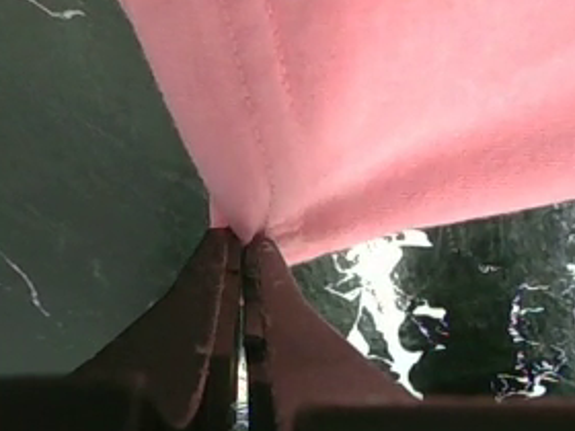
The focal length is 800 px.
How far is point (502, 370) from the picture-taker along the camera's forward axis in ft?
0.704

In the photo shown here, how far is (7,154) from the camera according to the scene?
0.169 m

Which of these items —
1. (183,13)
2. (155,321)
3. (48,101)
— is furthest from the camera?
(48,101)

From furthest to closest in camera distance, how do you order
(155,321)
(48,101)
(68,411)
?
(48,101) → (155,321) → (68,411)

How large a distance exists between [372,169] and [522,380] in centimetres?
9.5

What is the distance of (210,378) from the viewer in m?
0.081

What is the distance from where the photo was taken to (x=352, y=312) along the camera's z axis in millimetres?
200

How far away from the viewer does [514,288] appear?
192 mm

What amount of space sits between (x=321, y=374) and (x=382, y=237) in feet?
0.291

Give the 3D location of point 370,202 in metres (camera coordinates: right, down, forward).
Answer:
(0.016, -0.003, 0.158)

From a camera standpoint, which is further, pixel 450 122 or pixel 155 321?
pixel 450 122

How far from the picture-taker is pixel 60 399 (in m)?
0.034

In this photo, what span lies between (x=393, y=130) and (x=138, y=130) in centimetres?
5.3

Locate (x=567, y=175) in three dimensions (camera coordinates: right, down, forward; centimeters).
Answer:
(5.5, -0.8, 16.0)

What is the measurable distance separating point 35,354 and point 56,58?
0.097m

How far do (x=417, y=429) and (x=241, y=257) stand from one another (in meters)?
0.096

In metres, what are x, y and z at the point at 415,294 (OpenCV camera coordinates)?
(0.031, 0.019, 0.195)

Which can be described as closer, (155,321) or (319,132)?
(155,321)

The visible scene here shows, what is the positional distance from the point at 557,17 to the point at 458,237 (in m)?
0.060

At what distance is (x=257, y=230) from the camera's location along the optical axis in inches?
6.19

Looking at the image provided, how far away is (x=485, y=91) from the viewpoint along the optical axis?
14.3 cm

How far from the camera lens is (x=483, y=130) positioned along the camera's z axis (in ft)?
0.490
